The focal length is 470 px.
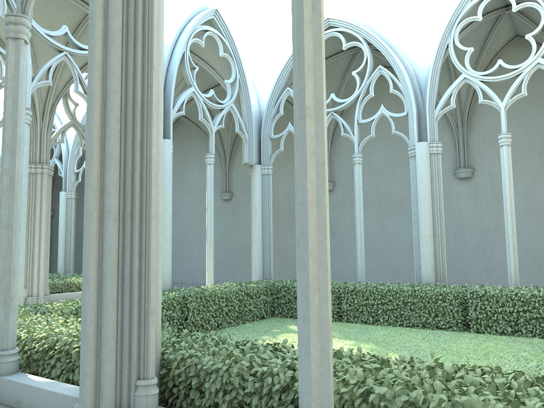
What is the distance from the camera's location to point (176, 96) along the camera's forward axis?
15.6m

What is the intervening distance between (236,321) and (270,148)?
16.9 feet

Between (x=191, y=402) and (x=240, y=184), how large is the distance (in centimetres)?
1555

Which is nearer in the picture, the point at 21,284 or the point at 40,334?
the point at 40,334

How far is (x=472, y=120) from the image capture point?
14252 millimetres

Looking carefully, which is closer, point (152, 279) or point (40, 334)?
point (152, 279)

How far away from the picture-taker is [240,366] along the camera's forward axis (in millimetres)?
3345

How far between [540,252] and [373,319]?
19.9ft

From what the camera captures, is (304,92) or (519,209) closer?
(304,92)

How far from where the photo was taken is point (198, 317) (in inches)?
365

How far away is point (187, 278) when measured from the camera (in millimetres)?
20231

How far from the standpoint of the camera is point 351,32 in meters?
12.0

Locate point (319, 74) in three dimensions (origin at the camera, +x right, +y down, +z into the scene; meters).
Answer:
(0.27, -0.75, 2.72)

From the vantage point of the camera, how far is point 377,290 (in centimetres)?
1007

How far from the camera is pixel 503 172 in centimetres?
985

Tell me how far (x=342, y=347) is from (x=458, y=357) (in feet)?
13.8

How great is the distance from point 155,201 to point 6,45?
2644mm

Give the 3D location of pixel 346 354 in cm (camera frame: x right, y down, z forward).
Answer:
(54, 110, 345)

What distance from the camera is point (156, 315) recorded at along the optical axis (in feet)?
12.0

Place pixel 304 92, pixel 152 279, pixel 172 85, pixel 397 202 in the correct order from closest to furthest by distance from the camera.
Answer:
pixel 304 92 → pixel 152 279 → pixel 172 85 → pixel 397 202

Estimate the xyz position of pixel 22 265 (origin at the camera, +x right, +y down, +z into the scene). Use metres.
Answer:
(-3.97, 0.98, 7.48)

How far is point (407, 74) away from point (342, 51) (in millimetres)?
3375

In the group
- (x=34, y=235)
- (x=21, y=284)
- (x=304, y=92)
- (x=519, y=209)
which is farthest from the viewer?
(x=519, y=209)
